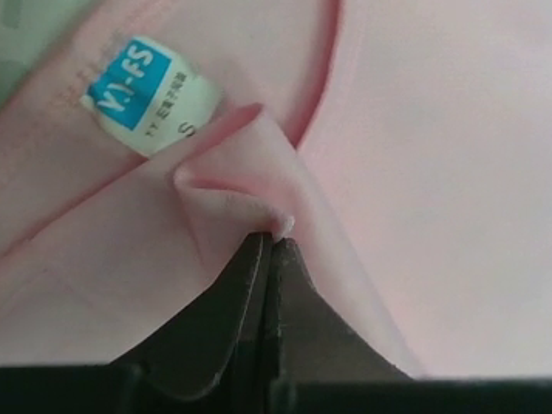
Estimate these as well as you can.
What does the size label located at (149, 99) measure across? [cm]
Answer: 2.5cm
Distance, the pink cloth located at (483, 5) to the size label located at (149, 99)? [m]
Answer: 0.105m
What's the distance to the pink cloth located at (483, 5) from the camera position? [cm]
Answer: 18.3cm
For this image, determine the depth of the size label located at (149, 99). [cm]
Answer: 14.3cm
